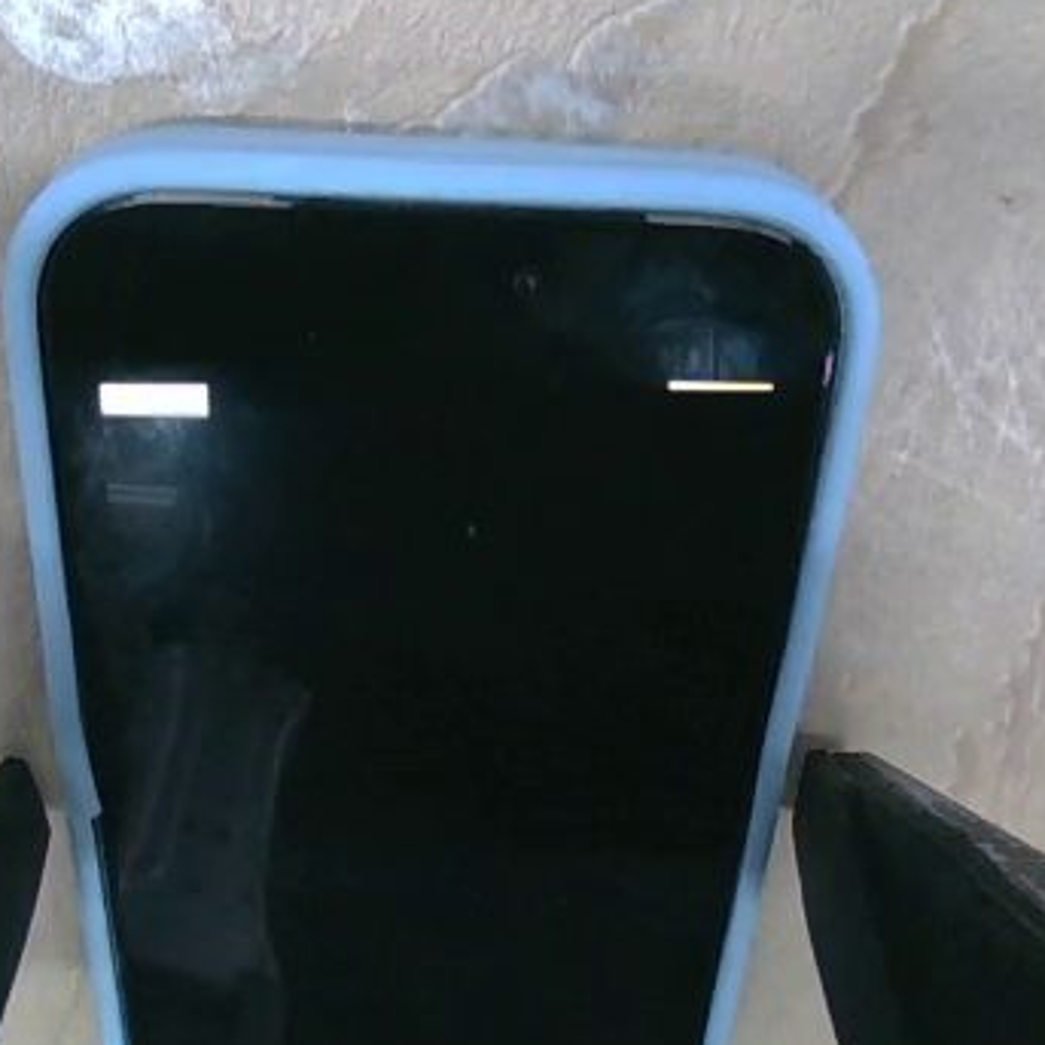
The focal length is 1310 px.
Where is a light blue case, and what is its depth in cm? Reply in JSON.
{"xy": [169, 156], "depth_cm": 10.9}
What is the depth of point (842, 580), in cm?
13.8
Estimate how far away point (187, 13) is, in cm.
11.0
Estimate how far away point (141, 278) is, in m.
0.112
